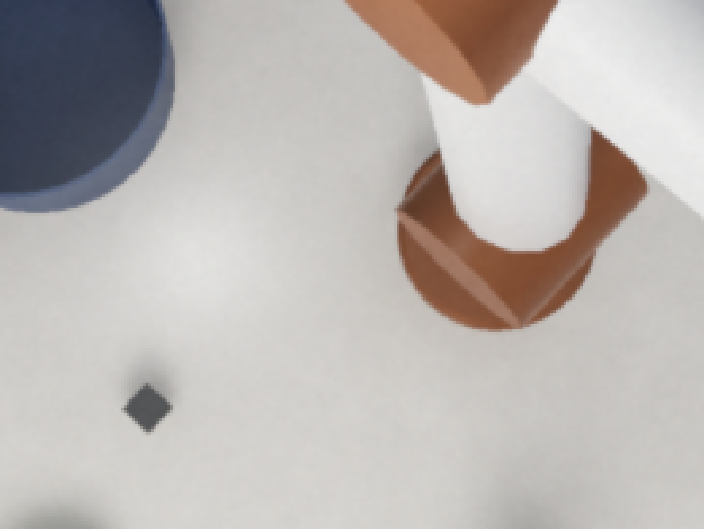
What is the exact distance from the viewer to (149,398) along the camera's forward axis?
4.454 feet

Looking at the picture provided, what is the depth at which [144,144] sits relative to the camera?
1337 millimetres

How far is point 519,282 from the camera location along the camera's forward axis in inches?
45.67

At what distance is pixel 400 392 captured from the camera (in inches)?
54.52

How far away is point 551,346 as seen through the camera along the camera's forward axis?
4.558ft

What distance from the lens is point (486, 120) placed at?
883 mm

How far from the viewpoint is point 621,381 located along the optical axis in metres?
1.39

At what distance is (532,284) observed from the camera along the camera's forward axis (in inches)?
45.97

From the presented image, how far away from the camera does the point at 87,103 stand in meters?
1.40
